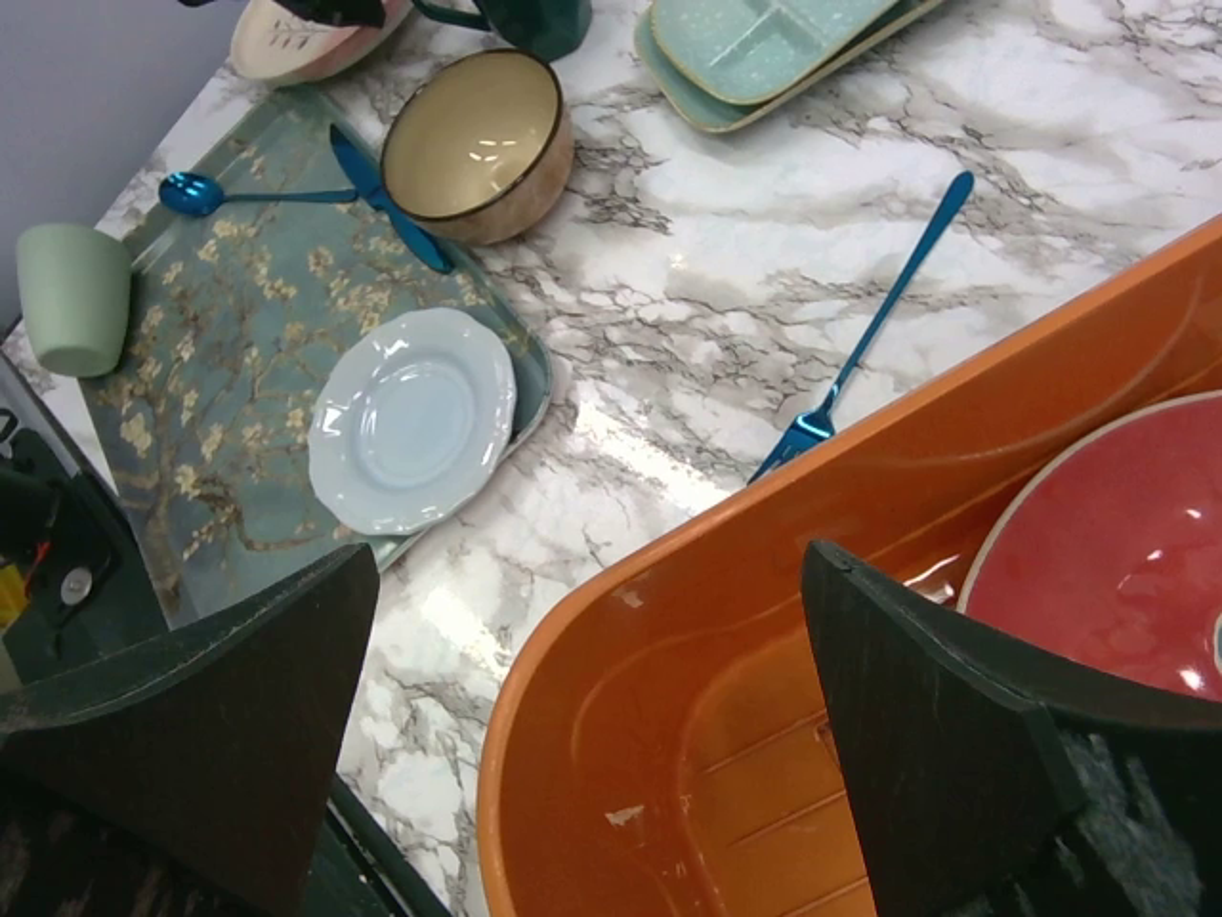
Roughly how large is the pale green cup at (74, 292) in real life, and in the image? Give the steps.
True size ≈ 12.2 cm
Endpoints: (74, 226), (74, 375)
Apparent size = 375 − 226 = 149 px
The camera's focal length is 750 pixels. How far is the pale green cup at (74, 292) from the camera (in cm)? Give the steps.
Distance = focal length × true size / apparent size = 750 × 12.2 / 149 = 61.4 cm
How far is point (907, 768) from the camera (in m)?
0.10
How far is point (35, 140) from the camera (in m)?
0.69
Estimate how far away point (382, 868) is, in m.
0.40
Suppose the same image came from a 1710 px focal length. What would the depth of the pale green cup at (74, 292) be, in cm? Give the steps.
Distance = focal length × true size / apparent size = 1710 × 12.2 / 149 = 140.0 cm
